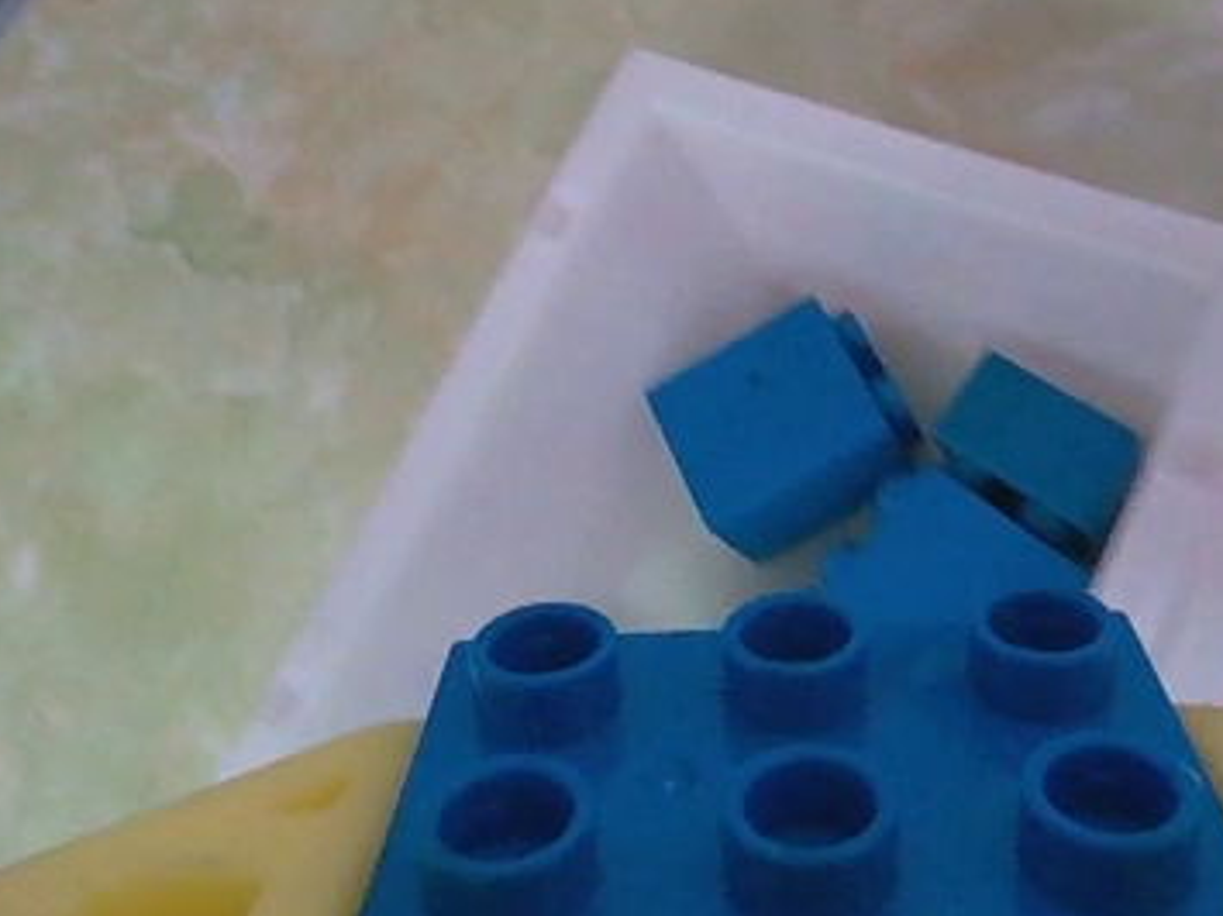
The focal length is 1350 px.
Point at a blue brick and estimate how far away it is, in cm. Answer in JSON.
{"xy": [1035, 449], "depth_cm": 23.5}
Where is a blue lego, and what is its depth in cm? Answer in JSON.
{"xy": [783, 810], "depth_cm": 7.3}
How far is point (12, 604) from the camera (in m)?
0.33
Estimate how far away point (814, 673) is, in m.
0.08
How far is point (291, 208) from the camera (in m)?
0.35
